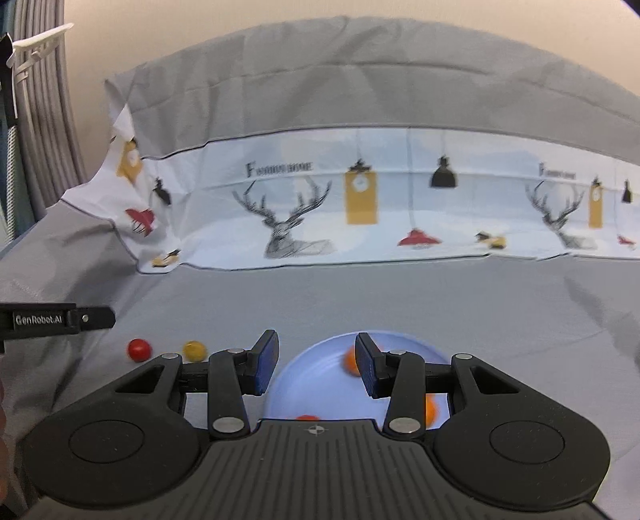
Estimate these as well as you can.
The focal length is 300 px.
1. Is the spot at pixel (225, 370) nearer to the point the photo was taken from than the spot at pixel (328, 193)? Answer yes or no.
yes
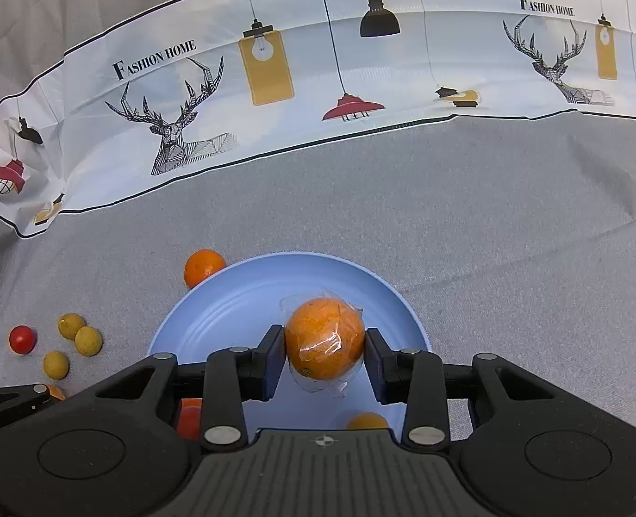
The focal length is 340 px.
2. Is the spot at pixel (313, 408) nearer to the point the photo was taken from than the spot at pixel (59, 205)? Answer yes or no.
yes
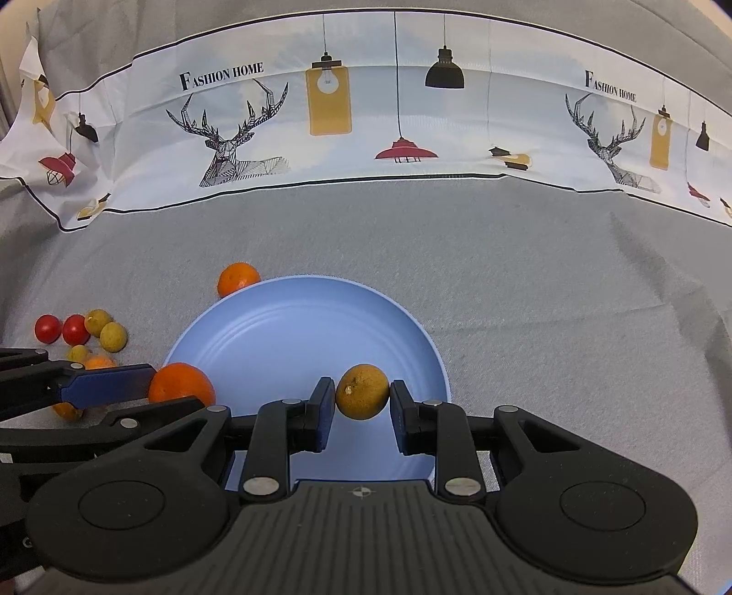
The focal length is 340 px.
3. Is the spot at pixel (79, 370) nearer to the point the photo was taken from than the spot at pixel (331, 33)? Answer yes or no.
yes
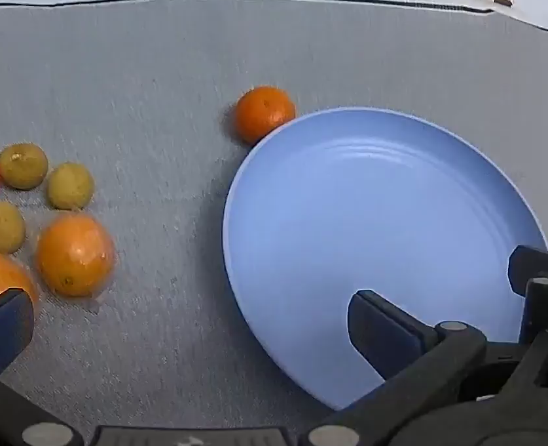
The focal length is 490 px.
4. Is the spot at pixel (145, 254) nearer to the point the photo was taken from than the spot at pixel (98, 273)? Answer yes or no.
no
